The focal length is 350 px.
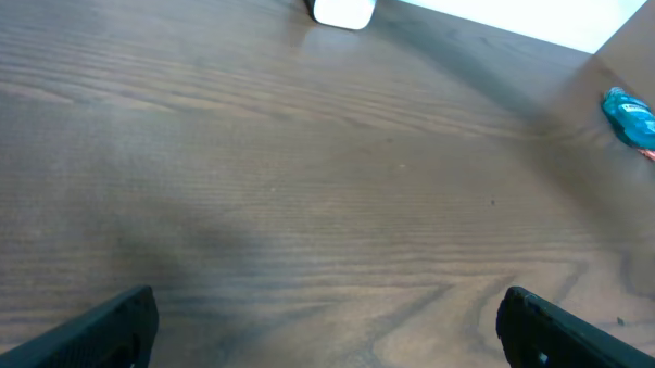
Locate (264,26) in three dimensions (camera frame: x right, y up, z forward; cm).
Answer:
(-7.6, 18.9, 42.1)

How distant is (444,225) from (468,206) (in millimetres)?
47

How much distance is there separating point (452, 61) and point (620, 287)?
37.4cm

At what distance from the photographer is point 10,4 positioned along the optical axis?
29.7cm

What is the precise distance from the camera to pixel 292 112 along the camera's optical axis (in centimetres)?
34.8

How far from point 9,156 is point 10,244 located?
6.4cm

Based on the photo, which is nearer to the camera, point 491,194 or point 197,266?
point 197,266

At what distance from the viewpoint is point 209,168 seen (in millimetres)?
273

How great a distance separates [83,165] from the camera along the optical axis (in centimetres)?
23.7

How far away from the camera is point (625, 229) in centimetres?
44.7

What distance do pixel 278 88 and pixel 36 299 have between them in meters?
0.260

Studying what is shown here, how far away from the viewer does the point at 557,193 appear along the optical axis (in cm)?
44.0

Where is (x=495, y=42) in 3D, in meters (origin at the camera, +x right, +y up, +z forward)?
(0.329, 0.276, 0.686)

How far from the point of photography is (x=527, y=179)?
0.432 m

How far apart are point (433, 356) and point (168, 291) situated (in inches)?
7.30

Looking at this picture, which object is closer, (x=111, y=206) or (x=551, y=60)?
(x=111, y=206)

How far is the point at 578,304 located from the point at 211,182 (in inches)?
13.94

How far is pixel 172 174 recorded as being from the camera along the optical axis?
25.9cm

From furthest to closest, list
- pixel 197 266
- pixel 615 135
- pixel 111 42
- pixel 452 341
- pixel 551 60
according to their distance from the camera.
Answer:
pixel 551 60
pixel 615 135
pixel 111 42
pixel 452 341
pixel 197 266

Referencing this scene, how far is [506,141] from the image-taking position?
1.546 feet

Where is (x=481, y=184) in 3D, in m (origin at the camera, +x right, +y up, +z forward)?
(0.172, 0.000, 0.394)

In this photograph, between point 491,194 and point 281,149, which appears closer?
point 281,149

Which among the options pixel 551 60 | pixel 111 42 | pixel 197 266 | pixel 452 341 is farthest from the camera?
pixel 551 60
